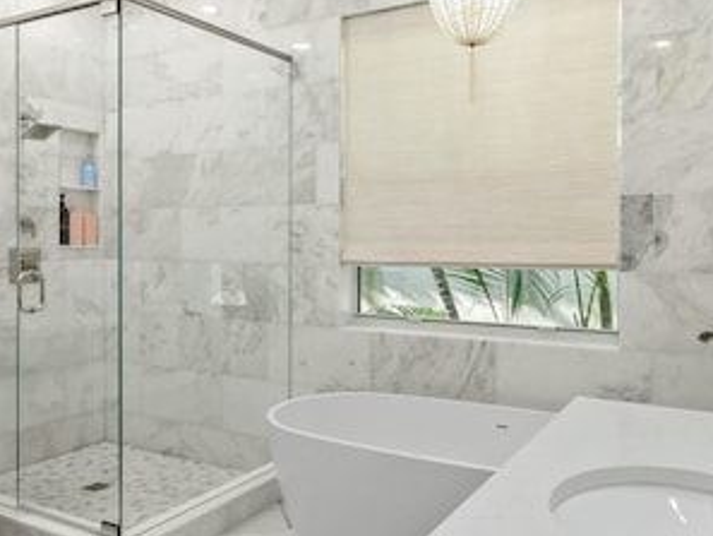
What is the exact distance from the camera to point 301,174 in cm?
335

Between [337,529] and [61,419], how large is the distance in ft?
5.05

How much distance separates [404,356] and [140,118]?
62.2 inches

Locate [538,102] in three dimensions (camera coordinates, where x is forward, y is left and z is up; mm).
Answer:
(2826, -733, 679)

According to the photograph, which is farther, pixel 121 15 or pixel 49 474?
pixel 49 474

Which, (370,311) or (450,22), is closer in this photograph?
(450,22)

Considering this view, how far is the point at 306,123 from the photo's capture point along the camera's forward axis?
3305 millimetres

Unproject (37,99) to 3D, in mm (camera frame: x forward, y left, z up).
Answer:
(3034, 1493, 785)

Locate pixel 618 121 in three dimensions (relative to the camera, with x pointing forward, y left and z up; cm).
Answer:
(268, -99, 57)

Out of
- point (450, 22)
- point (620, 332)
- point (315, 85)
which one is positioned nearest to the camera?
point (450, 22)

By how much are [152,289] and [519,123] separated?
5.60ft

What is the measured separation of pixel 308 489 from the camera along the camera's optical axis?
248 centimetres

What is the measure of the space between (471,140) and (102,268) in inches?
66.0

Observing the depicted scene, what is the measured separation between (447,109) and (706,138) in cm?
100

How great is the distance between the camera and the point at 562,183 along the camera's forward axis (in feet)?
9.19

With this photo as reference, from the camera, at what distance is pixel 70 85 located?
2927mm

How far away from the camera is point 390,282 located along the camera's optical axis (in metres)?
3.38

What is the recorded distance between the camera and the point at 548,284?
3.07m

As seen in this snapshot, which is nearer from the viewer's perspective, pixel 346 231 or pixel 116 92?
pixel 116 92

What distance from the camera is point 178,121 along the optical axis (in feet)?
10.7

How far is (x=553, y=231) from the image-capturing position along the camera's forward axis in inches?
112

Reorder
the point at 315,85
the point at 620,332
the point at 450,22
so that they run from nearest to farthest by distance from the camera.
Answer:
the point at 450,22 → the point at 620,332 → the point at 315,85

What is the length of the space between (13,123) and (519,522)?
2882 millimetres
